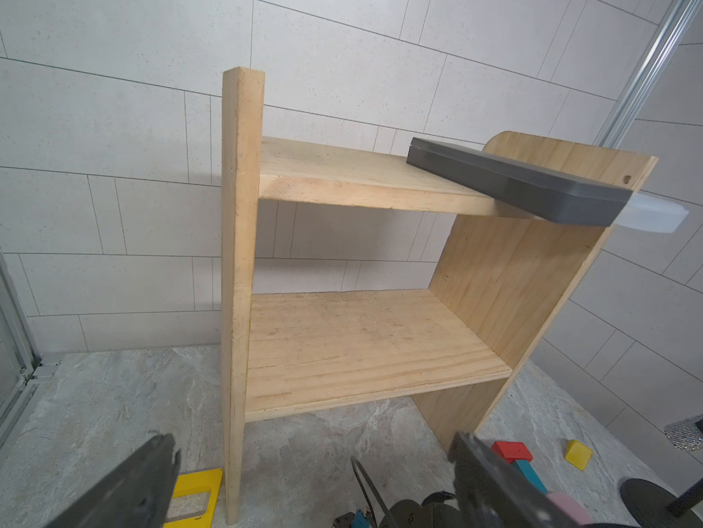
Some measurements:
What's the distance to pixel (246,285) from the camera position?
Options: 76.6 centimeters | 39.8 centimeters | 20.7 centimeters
20.7 centimeters
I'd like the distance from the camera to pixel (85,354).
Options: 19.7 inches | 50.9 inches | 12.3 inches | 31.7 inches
19.7 inches
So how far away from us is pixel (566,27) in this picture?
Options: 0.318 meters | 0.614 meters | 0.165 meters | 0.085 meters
0.614 meters
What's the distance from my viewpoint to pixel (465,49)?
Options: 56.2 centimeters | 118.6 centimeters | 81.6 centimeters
56.2 centimeters
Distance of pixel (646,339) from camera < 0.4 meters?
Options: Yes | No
No
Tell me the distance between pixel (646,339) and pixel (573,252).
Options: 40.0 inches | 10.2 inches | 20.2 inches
20.2 inches
